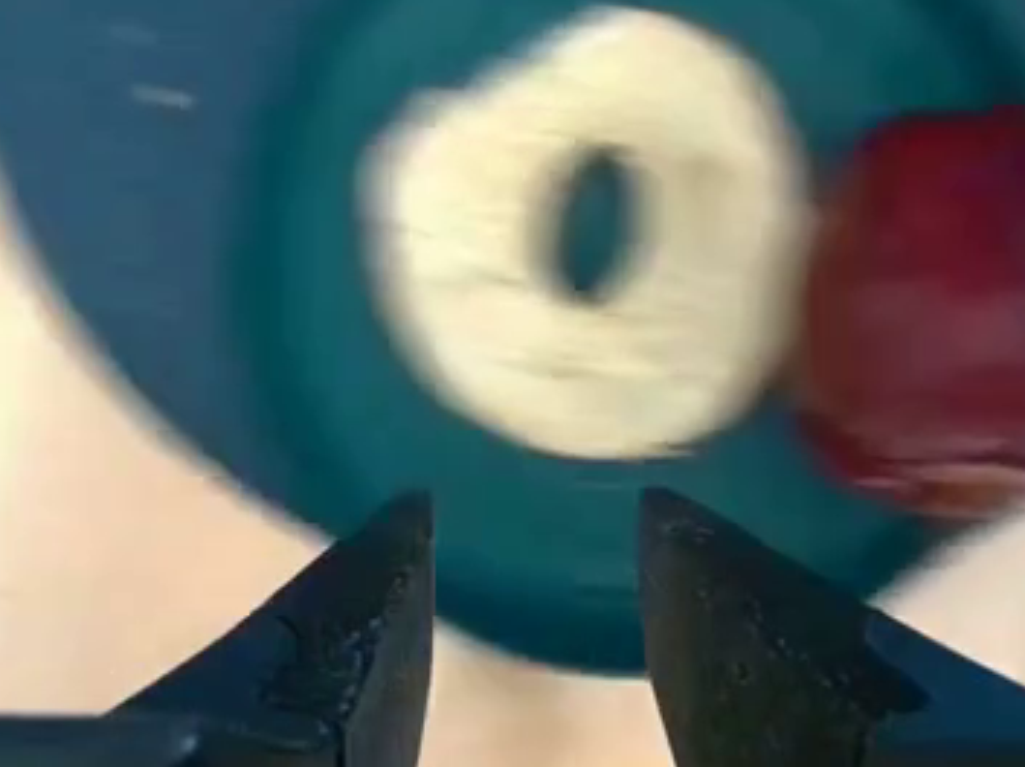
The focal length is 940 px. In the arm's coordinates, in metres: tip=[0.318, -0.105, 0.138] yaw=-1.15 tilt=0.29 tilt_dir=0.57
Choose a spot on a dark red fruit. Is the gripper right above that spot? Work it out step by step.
Dark red fruit: pixel (968, 338)
Spot straight below the gripper: (509, 402)
Offset right in the image ≈ 0.083 m
Offset up in the image ≈ 0.019 m
Image right, in the arm's axes = (cos(yaw), sin(yaw)) = (cos(-1.15), sin(-1.15)) = (0.408, -0.913)
Image up, in the arm's axes = (-sin(yaw), cos(yaw)) = (0.913, 0.408)
Move = offset right * image right + offset up * image up = 0.083 * (0.408, -0.913) + 0.019 * (0.913, 0.408) = (0.051, -0.068) m
Goal = tip + move = (0.318, -0.105) + (0.051, -0.068) = (0.369, -0.173) m
Distance to move = sqrt(0.051^2 + (-0.068)^2) = 0.085 m
Lined up (within 0.02 m)? 0.085 >= 0.02, so no
